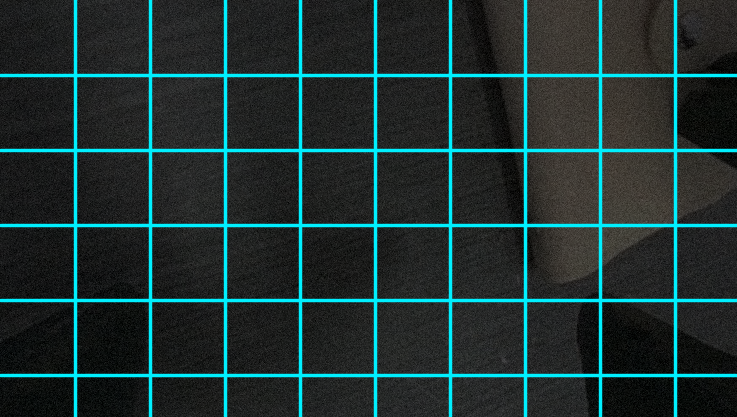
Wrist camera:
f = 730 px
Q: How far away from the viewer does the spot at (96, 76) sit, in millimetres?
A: 145
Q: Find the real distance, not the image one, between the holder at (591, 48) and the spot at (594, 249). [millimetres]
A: 51
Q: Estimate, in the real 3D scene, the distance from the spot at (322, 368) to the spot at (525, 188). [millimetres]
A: 67
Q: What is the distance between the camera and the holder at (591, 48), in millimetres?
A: 178
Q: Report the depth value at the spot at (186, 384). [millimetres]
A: 160
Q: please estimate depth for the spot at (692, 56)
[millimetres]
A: 192
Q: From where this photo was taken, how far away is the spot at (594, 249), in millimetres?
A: 188
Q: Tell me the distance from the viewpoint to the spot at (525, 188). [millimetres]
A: 183
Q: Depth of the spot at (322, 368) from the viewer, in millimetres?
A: 174
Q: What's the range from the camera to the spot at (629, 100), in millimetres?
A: 186
